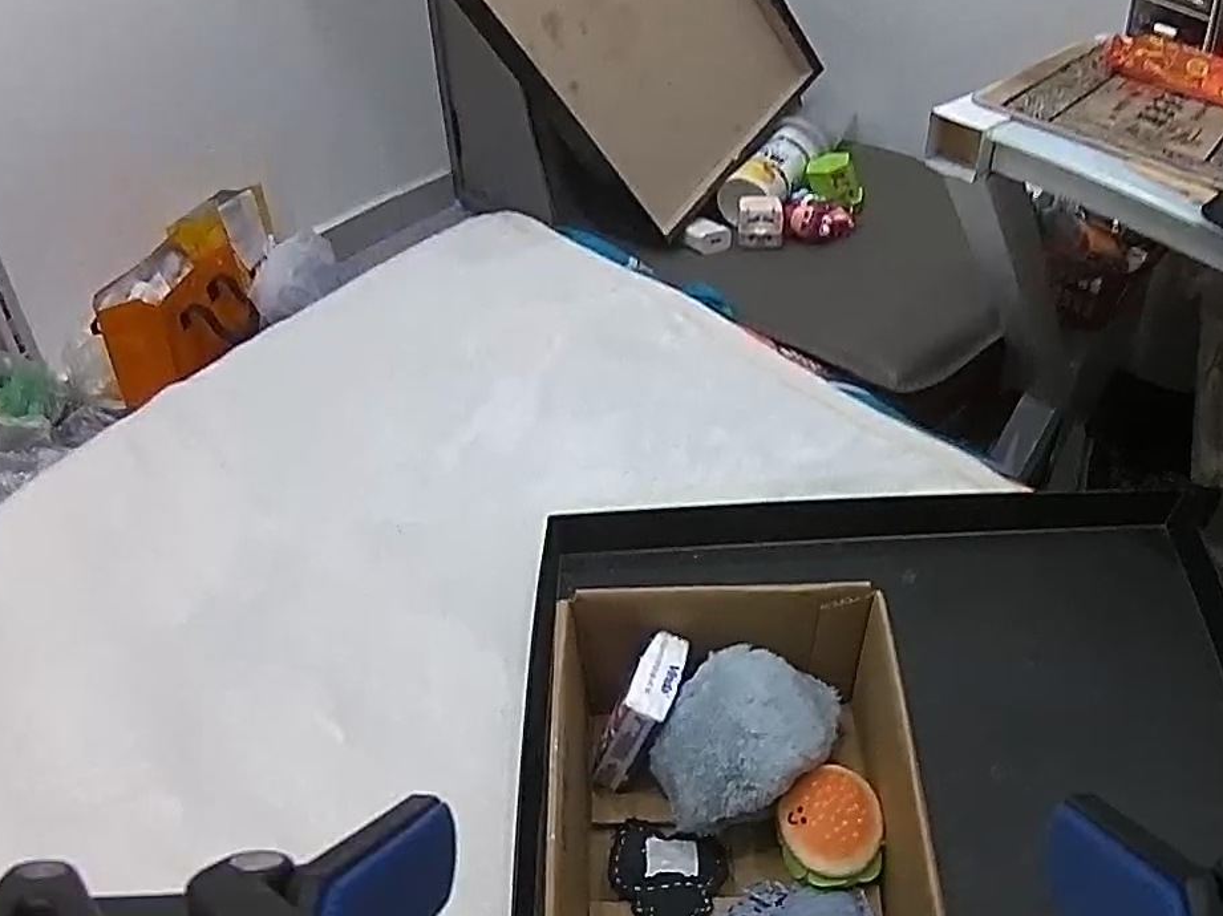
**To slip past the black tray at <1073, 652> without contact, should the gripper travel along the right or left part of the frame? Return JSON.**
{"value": "left"}

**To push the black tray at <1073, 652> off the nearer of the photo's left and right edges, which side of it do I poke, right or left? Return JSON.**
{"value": "left"}

